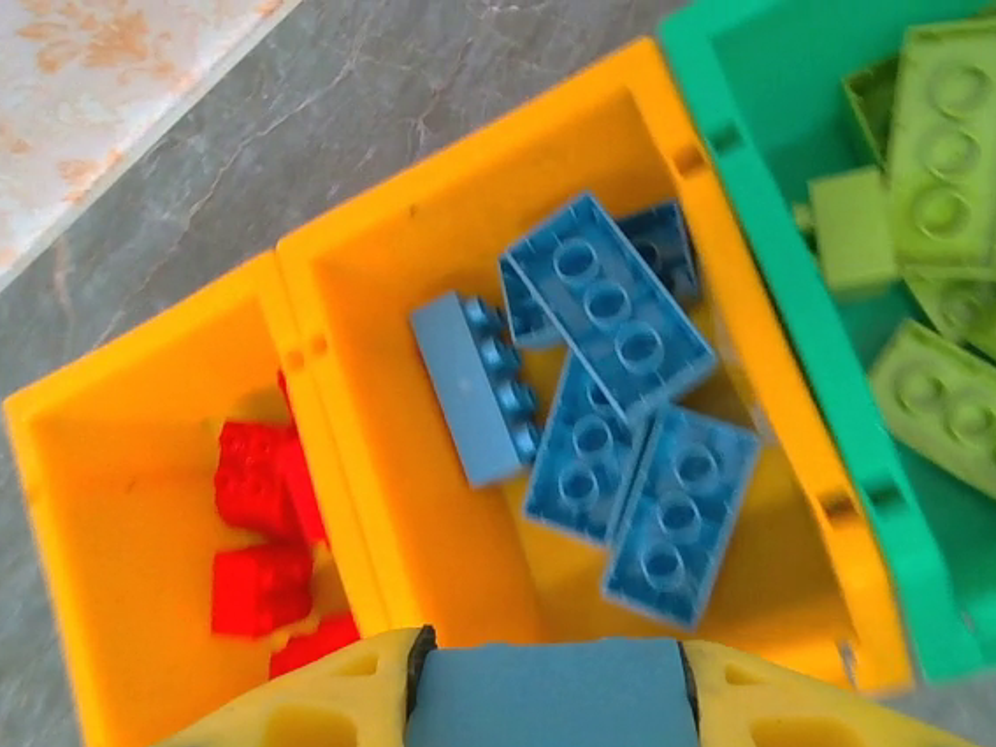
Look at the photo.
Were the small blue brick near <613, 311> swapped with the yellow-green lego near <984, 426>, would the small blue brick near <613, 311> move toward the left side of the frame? no
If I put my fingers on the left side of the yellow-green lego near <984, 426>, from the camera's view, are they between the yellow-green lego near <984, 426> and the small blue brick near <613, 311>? yes
